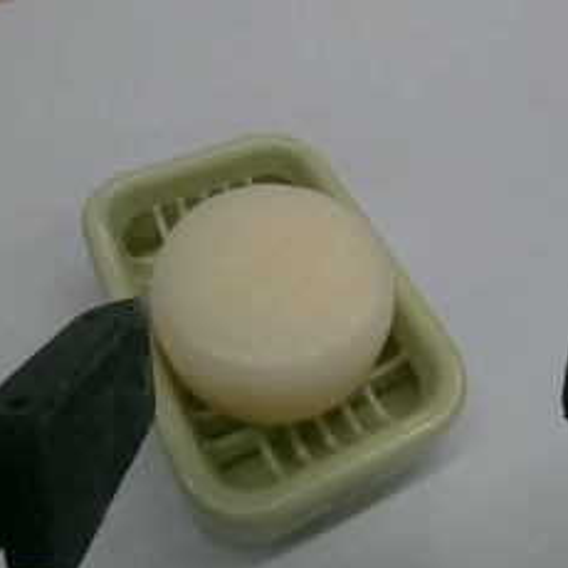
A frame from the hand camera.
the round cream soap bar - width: 65 mm.
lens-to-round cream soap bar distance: 134 mm.
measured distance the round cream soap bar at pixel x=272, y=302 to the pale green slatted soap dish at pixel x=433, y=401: 52 mm.
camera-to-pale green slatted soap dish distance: 146 mm.
